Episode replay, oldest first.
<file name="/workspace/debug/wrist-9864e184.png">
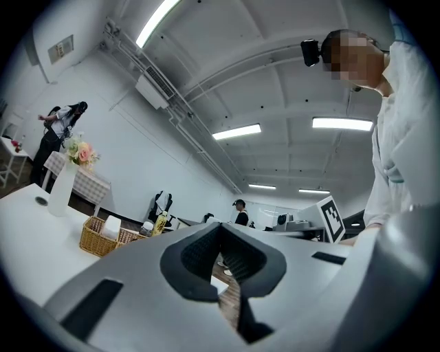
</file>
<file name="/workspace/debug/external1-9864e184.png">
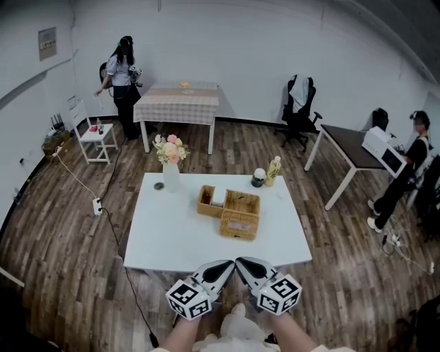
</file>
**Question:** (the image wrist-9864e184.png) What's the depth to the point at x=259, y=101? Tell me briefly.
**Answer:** 2.14 m from the camera.

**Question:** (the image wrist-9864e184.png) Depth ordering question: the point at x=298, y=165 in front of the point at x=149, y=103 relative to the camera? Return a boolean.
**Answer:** false

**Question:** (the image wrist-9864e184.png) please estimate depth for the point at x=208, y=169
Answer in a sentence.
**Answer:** It's 4.33 m away.

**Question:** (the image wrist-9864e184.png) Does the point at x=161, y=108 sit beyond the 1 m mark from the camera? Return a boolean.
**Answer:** true

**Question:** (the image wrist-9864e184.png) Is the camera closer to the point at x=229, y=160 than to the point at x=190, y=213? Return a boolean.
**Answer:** false

